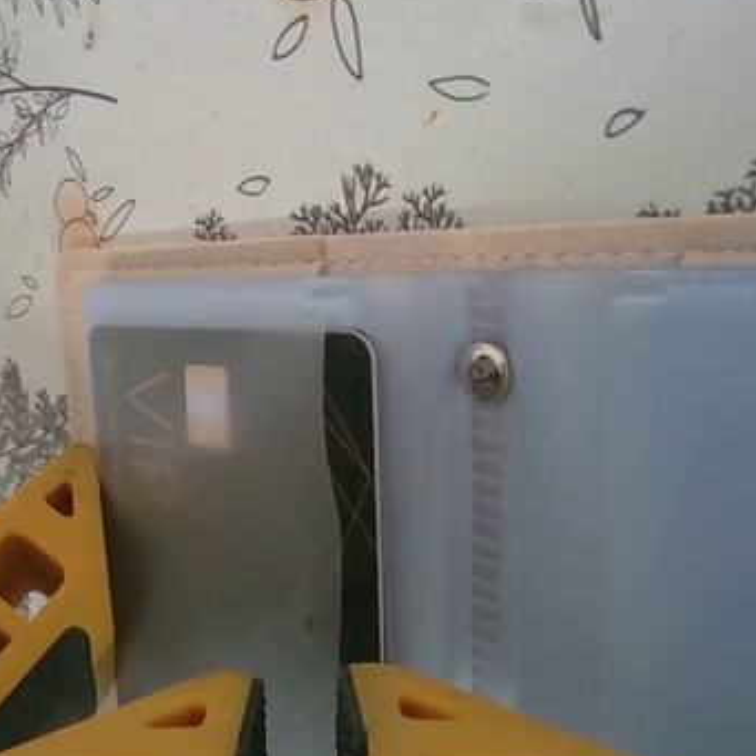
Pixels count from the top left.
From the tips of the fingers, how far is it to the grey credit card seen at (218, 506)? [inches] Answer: approx 1.7 in
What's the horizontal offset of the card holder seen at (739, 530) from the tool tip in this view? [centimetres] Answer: Just about 4.1 cm right.
